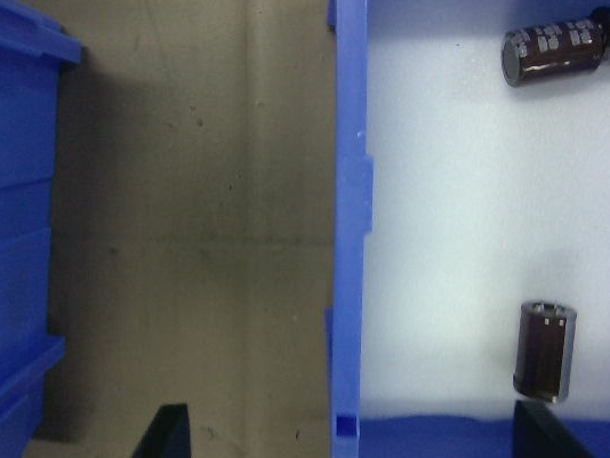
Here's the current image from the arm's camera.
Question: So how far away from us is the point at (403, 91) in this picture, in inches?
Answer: 12.8 in.

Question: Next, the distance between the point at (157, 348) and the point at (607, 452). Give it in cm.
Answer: Somewhere around 29.6 cm.

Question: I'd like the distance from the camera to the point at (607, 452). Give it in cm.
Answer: It's 32.6 cm away.

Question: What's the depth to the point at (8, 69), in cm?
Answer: The camera is 27.3 cm from the point at (8, 69).

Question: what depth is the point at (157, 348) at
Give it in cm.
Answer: The depth is 36.0 cm.

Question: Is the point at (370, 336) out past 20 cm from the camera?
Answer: Yes.

